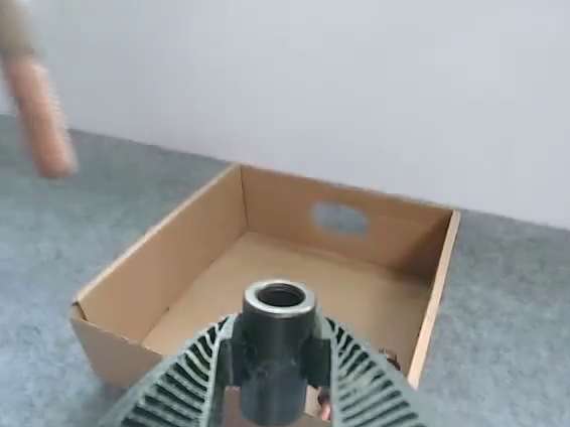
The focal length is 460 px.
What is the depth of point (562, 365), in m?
0.308
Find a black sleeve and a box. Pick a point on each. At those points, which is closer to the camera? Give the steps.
Black sleeve: at (275, 347), depth ≈ 11.0 cm
Box: at (181, 252), depth ≈ 33.6 cm
Depths: 11.0 < 33.6
Closer: black sleeve
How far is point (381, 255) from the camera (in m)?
0.380
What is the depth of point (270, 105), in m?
0.451
